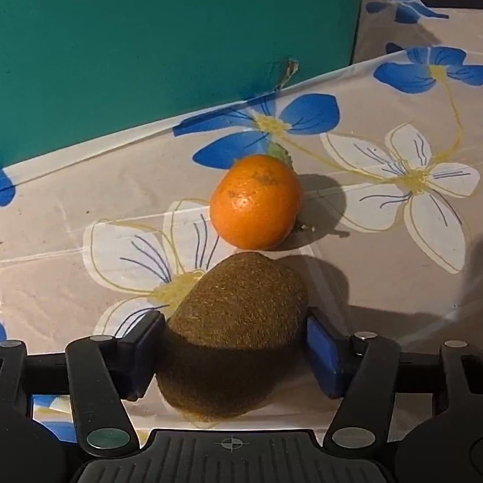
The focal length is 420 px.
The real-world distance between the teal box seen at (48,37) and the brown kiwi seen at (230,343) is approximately 167 mm.
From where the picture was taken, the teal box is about 180 mm away.
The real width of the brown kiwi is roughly 40 mm.
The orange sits 165 mm from the camera.
